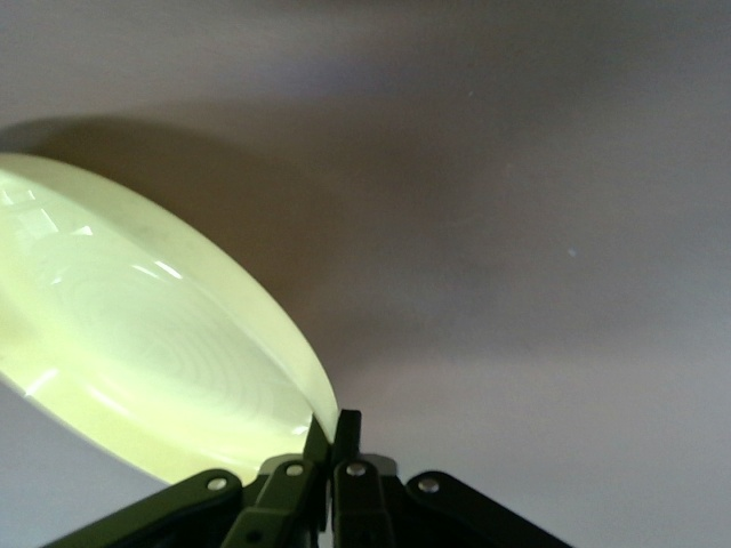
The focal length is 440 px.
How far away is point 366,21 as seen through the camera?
0.377 feet

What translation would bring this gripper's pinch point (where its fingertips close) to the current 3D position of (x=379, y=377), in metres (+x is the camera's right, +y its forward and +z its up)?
(0.016, 0.055, 0.010)

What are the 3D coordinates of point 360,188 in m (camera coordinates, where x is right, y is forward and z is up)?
(-0.003, 0.149, 0.029)

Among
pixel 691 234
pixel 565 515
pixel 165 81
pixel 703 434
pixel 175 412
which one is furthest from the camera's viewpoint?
pixel 565 515

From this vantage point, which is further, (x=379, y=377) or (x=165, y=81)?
(x=379, y=377)

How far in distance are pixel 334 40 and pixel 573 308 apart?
0.135 meters

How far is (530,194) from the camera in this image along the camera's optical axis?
0.146 meters

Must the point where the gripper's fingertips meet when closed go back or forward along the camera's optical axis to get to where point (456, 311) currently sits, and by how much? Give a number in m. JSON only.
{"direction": "forward", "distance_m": 0.020}

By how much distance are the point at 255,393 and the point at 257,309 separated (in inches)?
2.85

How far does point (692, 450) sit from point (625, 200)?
18.4cm

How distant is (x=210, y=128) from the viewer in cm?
13.8

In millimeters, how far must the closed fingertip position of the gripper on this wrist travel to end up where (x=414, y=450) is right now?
118

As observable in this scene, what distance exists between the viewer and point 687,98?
12.2 cm

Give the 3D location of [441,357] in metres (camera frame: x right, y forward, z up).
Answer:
(0.034, 0.205, -0.038)

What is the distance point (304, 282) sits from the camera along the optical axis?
179 mm

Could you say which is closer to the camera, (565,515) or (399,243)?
(399,243)

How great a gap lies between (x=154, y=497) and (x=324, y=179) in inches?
4.01

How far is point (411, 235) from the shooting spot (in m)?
0.160

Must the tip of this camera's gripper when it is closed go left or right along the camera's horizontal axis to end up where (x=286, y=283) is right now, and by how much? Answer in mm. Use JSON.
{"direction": "left", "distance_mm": 23}

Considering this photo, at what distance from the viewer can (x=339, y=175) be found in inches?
5.74

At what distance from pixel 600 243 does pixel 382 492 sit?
11.3cm

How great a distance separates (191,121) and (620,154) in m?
0.133

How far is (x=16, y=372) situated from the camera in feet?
0.610

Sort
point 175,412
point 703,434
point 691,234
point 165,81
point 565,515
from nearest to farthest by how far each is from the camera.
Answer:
point 165,81 → point 691,234 → point 175,412 → point 703,434 → point 565,515

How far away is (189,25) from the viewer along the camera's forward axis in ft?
0.389

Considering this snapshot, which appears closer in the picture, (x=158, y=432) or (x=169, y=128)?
(x=169, y=128)

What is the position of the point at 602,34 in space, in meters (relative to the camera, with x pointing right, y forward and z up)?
(0.061, 0.113, 0.062)
